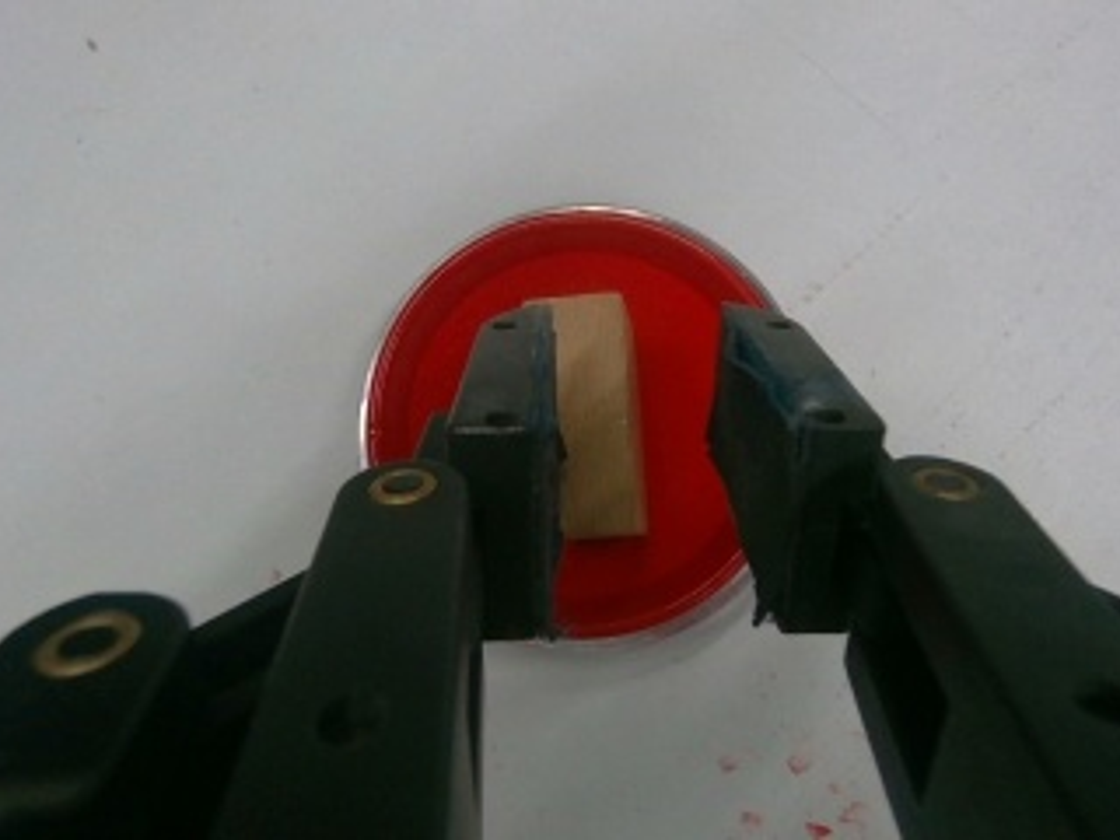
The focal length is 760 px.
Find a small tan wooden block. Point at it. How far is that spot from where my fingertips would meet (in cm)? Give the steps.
Where the fingertips would meet: pixel (629, 387), depth ≈ 10.8 cm
Small tan wooden block: pixel (603, 488), depth ≈ 10.4 cm
Forward = object depth - fingertip depth = 10.4 - 10.8 = -0.4 cm
Right of the fingertips ≈ -0.4 cm
Down from the fingertips ≈ 1.4 cm
Straight-line distance = sqrt(forward^2 + right^2 + down^2) = sqrt((-0.4)^2 + (-0.4)^2 + 1.4^2) = 1.5 cm
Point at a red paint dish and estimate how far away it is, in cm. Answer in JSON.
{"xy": [638, 582], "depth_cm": 12.9}
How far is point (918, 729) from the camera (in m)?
0.07
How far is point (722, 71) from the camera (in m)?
0.16
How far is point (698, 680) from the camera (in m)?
0.14
